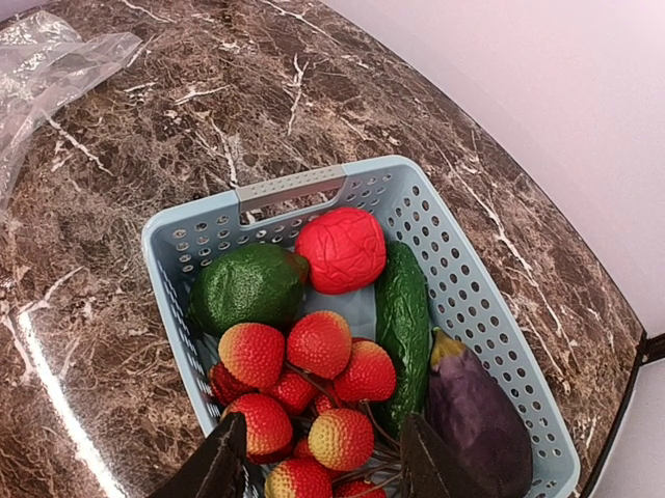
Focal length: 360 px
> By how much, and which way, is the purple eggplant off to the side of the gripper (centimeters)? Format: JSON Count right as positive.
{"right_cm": 10.0}
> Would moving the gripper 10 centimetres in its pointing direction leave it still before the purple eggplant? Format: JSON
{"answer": false}
